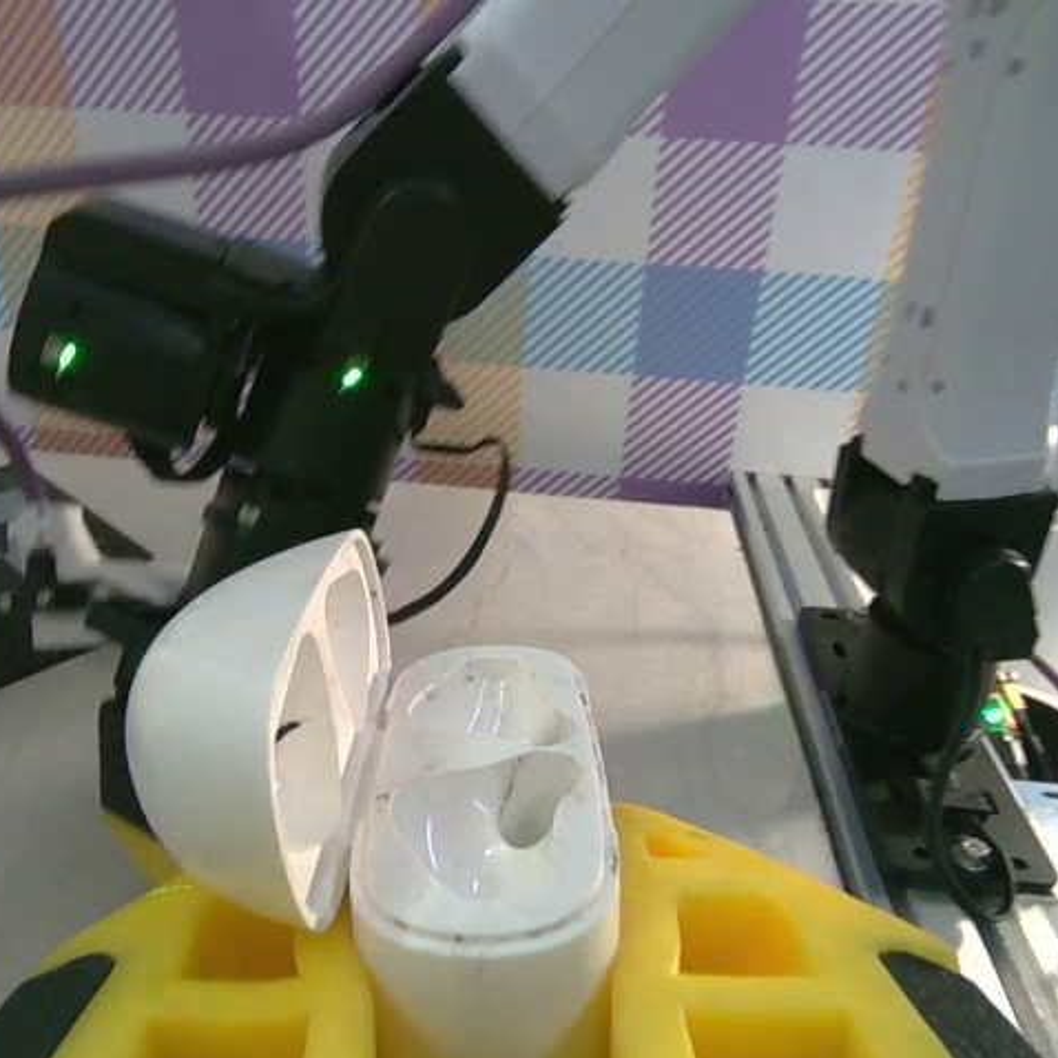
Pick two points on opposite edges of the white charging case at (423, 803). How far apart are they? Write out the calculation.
Actual size ≈ 4.0 cm
Edge pixels: (186, 609), (610, 957)
Apparent size = sqrt((610 - 186)^2 + (957 - 609)^2) = 549 px
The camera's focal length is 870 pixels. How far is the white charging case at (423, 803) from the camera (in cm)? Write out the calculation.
Distance = focal length * actual size / apparent size = 870 * 4.0 / 549 = 6.3 cm
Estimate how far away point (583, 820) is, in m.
0.065
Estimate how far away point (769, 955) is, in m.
0.066
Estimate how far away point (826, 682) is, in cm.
45.9
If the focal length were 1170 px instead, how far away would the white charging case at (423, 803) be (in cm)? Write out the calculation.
Distance = focal length * actual size / apparent size = 1170 * 4.0 / 549 = 8.5 cm
